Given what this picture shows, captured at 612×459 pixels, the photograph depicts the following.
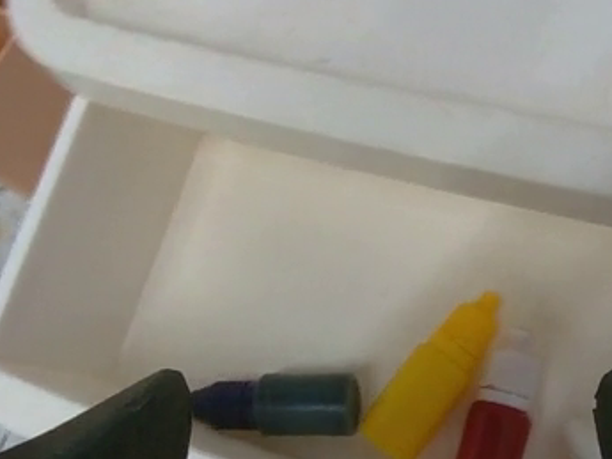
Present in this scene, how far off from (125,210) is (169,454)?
14.0 cm

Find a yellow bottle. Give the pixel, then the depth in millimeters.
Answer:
[435, 380], 233 millimeters

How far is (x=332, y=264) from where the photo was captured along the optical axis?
0.893 feet

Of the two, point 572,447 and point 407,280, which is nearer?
point 572,447

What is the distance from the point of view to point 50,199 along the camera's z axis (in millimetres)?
233

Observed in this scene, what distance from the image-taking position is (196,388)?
27.4cm

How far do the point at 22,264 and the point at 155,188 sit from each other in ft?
0.206

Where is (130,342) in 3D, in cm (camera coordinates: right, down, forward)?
(-6.3, 4.2, 28.5)

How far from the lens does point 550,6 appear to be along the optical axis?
0.192 metres

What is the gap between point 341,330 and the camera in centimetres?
26.4

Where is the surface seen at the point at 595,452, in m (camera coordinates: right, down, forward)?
(0.090, 0.070, 0.227)

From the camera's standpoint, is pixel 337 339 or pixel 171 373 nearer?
pixel 171 373

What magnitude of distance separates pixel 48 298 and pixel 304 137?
3.88 inches

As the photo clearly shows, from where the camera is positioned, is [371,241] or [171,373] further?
[371,241]

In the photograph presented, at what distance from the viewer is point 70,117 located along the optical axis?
0.781ft

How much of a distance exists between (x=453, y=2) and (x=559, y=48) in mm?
31

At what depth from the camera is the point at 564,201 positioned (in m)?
0.179

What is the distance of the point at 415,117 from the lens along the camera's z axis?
0.187 m
